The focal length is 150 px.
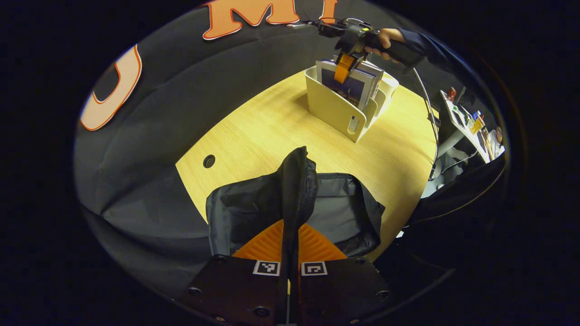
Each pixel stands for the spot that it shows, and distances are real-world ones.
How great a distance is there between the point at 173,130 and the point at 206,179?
0.248m

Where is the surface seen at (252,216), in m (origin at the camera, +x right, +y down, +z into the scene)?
(-0.095, 0.149, 0.344)

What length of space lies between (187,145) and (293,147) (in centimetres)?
44.9

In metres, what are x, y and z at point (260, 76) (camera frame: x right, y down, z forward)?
(-0.122, -0.431, 0.503)

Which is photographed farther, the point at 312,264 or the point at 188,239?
the point at 188,239

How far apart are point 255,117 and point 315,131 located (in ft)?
0.831

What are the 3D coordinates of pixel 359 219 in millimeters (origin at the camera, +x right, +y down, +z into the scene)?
(188, 164, 328)

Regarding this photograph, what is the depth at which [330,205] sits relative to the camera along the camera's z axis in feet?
1.168

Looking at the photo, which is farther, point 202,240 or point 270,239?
point 202,240

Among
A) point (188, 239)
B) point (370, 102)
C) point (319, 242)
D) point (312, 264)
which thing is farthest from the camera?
point (188, 239)

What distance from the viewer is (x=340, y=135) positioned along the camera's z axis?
1.535 ft

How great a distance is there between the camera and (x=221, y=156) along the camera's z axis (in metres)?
0.502

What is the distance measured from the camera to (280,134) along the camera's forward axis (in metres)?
0.500

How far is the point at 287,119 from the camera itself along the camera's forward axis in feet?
1.724

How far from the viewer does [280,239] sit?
10.0 cm

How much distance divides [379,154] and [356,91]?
0.808ft

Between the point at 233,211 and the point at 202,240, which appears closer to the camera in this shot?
the point at 233,211

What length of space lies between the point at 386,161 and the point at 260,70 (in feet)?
2.051

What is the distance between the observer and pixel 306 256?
3.06 inches

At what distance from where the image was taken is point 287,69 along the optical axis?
566mm

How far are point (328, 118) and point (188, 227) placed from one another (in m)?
0.779

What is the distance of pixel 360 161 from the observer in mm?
422

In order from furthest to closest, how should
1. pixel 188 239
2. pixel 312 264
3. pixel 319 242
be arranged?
pixel 188 239 > pixel 319 242 > pixel 312 264
